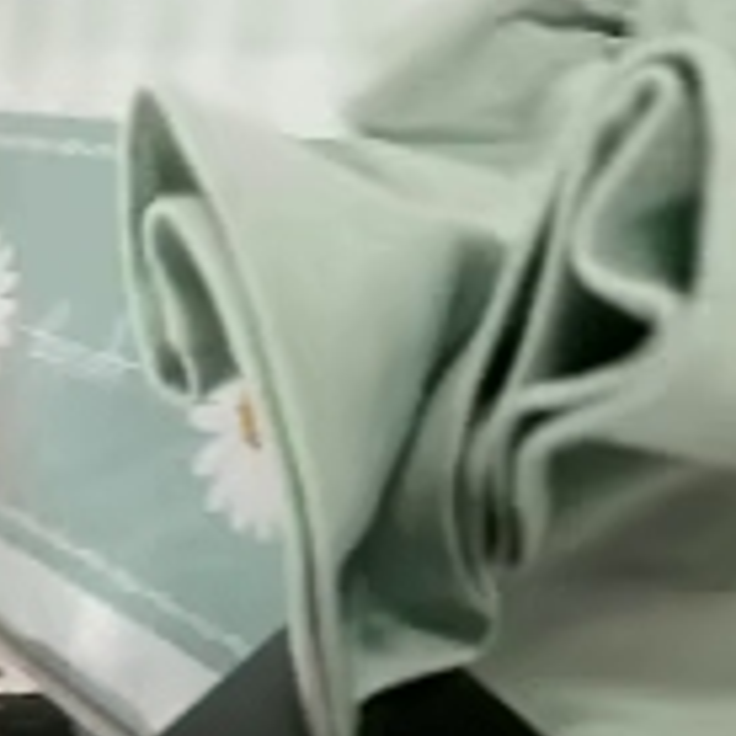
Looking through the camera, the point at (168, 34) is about 27.3 inches away.
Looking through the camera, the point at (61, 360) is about 28.5 inches away.
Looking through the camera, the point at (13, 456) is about 29.4 inches away.
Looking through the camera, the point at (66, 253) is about 28.9 inches away.
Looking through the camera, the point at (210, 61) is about 26.0 inches away.
